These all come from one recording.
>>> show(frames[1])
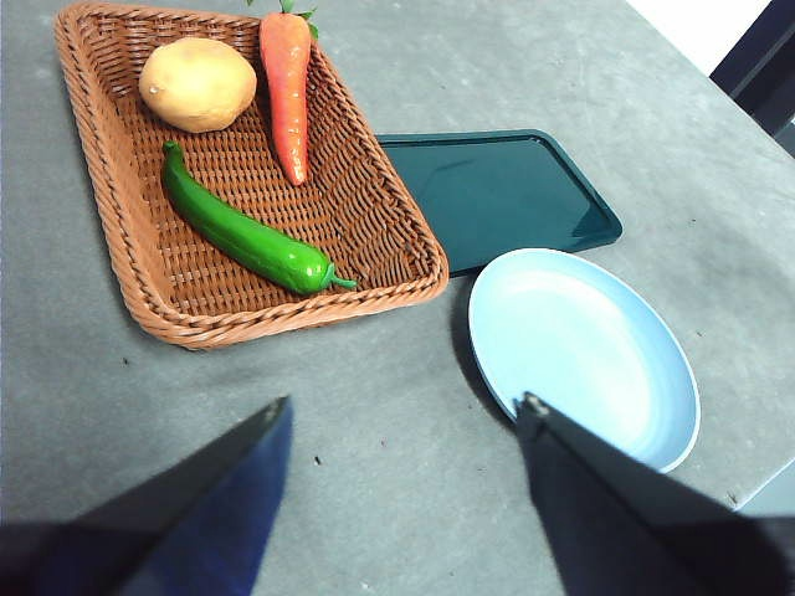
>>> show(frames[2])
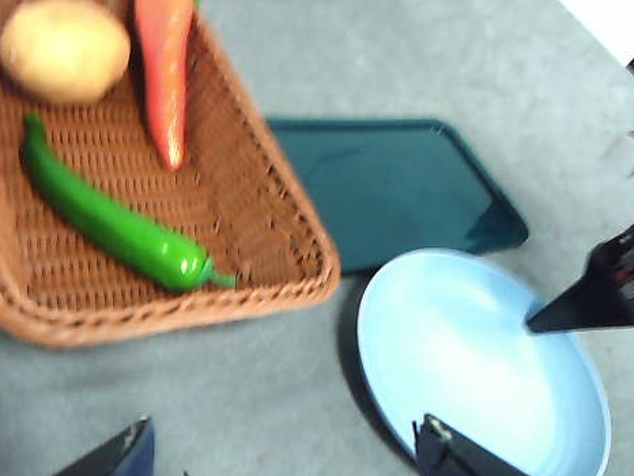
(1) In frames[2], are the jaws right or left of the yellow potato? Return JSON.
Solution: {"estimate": "right"}
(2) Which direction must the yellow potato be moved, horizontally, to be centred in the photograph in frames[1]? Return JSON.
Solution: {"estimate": "right"}
